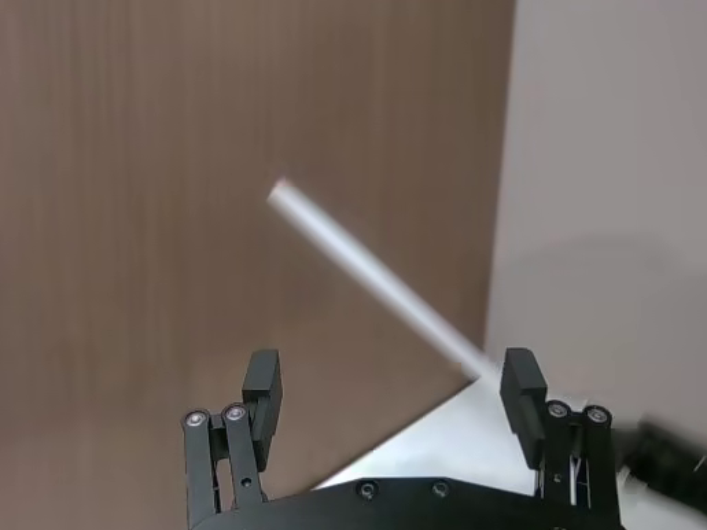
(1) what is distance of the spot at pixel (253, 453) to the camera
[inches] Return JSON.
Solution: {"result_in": 6.0}
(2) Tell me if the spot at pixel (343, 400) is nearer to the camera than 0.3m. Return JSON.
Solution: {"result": false}
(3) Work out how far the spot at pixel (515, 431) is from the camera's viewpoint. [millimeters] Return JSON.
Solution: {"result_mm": 164}
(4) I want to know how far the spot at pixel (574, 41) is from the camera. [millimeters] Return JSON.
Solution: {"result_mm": 654}
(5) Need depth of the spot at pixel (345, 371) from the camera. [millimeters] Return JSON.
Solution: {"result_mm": 587}
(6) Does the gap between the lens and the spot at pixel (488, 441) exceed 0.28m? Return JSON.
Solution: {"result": true}
